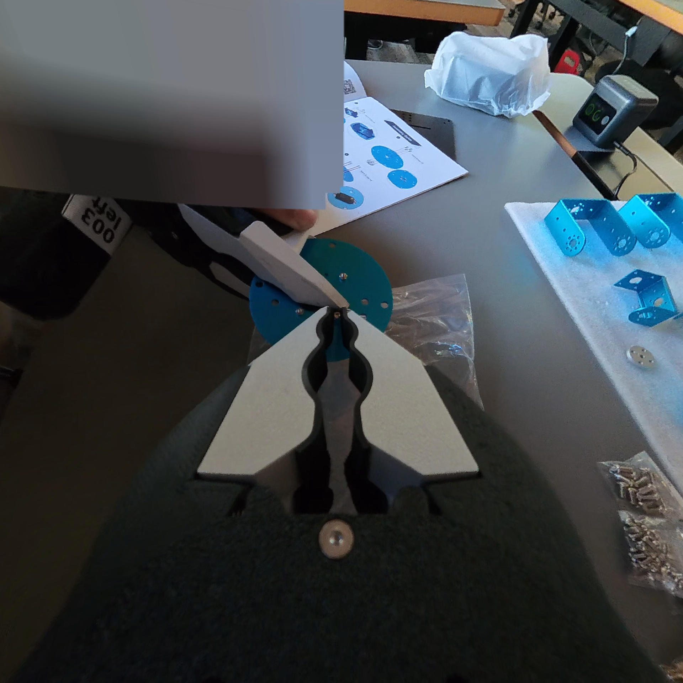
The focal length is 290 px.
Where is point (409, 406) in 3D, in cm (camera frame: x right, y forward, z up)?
(1.9, 8.0, -1.8)

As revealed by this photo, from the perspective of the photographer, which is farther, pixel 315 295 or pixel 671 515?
pixel 671 515

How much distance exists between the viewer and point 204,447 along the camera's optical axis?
69mm

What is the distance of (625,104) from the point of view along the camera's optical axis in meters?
0.38

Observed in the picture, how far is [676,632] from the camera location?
15.9 centimetres

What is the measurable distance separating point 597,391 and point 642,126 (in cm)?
199.9

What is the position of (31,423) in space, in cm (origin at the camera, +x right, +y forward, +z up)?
(-19.7, 18.2, -5.2)

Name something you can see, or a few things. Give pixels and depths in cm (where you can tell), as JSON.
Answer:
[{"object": "white foam sheet", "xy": [576, 314], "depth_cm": 26.1}, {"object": "grey table", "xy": [499, 258], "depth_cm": 29.2}, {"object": "small lit screen", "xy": [595, 112], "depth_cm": 41.6}, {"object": "blue disc", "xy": [347, 266], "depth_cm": 16.9}, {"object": "printed instruction sheet", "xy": [397, 155], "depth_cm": 36.5}, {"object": "small screw", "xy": [337, 314]}]

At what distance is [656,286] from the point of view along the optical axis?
26.4 centimetres

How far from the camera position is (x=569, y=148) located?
425 millimetres

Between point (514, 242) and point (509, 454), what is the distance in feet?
1.01

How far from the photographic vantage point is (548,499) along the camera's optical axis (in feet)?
0.19

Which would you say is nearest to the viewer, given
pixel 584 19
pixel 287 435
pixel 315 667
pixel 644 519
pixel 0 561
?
pixel 315 667

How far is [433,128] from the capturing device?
0.41m

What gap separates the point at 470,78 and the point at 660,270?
366 millimetres

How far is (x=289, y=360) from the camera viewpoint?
98 mm

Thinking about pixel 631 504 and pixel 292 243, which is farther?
pixel 631 504

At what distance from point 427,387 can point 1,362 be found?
10.99 inches
